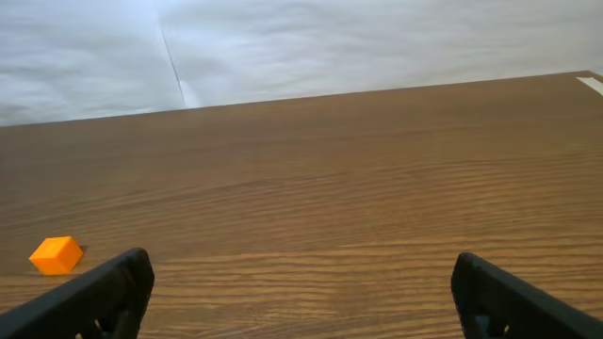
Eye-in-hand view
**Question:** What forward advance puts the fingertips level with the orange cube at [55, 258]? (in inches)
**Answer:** Approx. 5.6 inches.

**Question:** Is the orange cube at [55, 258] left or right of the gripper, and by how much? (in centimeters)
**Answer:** 24.0 centimeters to the left.

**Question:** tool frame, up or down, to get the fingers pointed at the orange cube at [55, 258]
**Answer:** Down.

